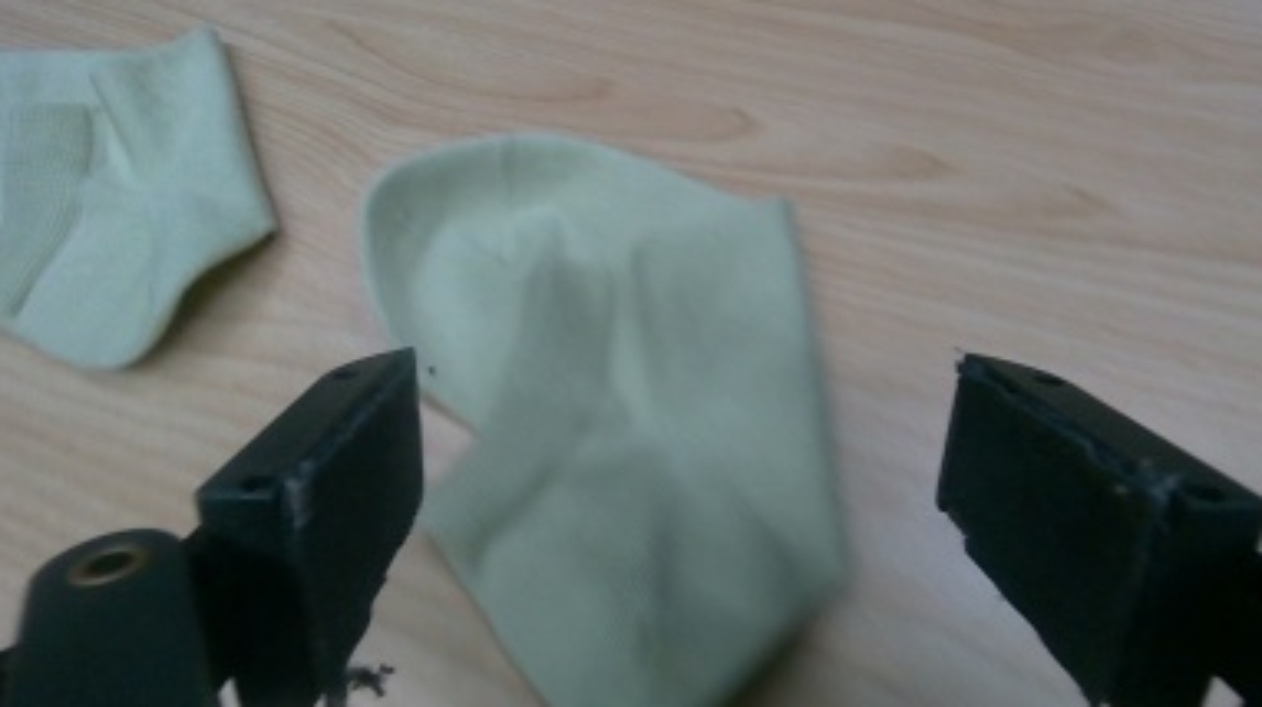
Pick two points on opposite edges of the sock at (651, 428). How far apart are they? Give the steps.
Actual size ~ 8.0 cm
Opposite edges: (456, 465), (823, 396)
Size in pixels = sqrt((823 - 456)**2 + (465 - 396)**2) = 373 px
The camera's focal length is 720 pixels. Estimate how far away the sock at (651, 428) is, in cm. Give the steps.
Depth = focal length * actual size / size in pixels = 720 * 8.0 / 373 = 15.4 cm
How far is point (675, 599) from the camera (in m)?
0.136
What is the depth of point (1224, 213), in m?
0.167
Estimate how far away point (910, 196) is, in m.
0.177
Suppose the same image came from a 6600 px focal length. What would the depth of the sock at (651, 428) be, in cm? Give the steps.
Depth = focal length * actual size / size in pixels = 6600 * 8.0 / 373 = 141.6 cm
